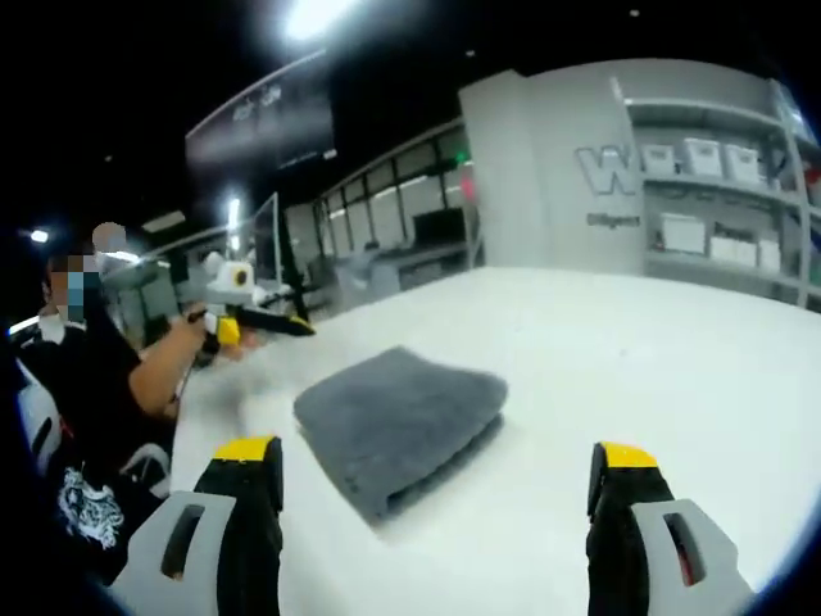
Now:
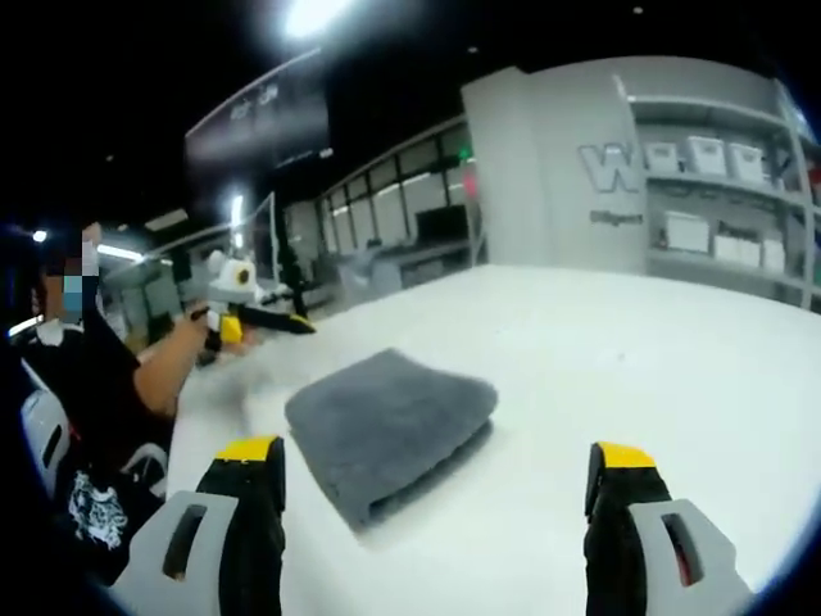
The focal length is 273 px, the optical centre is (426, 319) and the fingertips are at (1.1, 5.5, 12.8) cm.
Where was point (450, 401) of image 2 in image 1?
[464, 396]
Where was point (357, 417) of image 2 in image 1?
[371, 413]
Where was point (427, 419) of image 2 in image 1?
[445, 412]
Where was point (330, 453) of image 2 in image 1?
[345, 448]
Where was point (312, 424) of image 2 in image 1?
[324, 420]
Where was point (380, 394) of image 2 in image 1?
[391, 390]
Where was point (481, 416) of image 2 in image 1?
[493, 410]
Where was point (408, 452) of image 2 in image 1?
[426, 444]
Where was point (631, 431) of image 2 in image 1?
[635, 424]
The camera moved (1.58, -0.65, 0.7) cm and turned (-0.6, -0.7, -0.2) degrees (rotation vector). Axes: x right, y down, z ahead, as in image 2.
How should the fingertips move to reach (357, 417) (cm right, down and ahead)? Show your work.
In image 1: (371, 413)
Lens distortion: too large to triangulate
Depth: about 24.3 cm
Right of the camera: about -6.7 cm
Down from the camera: about 9.4 cm
From the fingertips = (right, down, depth) - fingertips = (-6.7, 9.4, 24.3) - (1.1, 5.5, 12.8) = (-7.8, 3.9, 11.5) cm
If I closed now, would that point be between the fingertips? no
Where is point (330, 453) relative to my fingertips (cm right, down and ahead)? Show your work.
In image 1: (345, 448)
Lens distortion: too large to triangulate
Depth: about 20.5 cm
Right of the camera: about -8.4 cm
Down from the camera: about 11.6 cm
From the fingertips = (right, down, depth) - fingertips = (-8.4, 11.6, 20.5) - (1.1, 5.5, 12.8) = (-9.5, 6.1, 7.7) cm
If I closed now, would that point be between the fingertips? no
